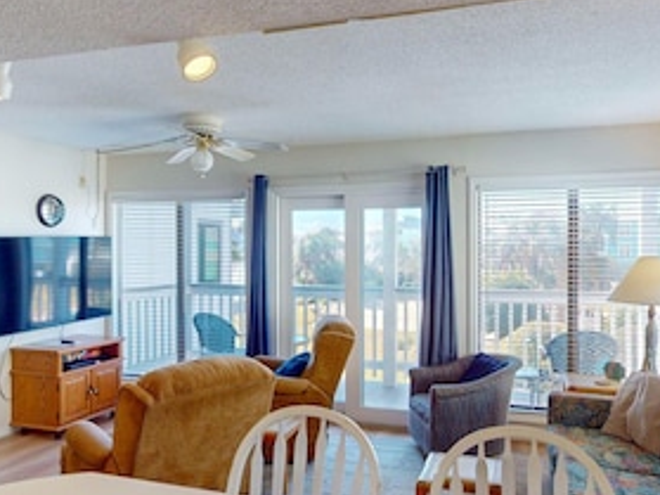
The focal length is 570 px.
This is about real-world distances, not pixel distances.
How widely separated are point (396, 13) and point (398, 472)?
122 inches

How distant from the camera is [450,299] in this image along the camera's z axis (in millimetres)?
4471

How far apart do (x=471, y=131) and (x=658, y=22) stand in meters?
2.14

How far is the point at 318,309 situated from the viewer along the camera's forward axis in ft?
16.6

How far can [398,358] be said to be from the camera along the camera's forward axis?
15.9 ft

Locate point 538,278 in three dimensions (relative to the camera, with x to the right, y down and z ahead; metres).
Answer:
(1.63, 0.24, 4.42)

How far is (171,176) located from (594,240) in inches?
146

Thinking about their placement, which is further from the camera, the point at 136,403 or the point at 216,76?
the point at 216,76

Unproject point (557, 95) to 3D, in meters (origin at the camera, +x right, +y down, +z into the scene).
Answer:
(1.34, -0.89, 3.32)

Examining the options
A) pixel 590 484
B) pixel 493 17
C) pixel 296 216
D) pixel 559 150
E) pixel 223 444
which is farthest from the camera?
pixel 296 216

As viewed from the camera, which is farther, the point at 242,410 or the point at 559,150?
the point at 559,150

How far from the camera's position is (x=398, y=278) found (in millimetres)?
4802

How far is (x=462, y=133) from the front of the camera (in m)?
4.45

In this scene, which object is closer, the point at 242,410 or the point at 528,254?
the point at 242,410

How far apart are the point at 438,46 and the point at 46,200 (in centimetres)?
370

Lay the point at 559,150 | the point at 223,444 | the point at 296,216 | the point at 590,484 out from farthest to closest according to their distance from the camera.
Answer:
the point at 296,216
the point at 559,150
the point at 223,444
the point at 590,484

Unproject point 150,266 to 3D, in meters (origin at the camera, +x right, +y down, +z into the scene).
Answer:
(-1.73, 0.18, 5.60)

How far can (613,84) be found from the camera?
10.1 ft

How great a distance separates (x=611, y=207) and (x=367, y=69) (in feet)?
7.93

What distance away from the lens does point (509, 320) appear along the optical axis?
4.50 metres

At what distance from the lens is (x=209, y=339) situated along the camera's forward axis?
5.30 metres

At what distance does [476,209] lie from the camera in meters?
4.53

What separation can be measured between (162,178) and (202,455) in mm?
3288
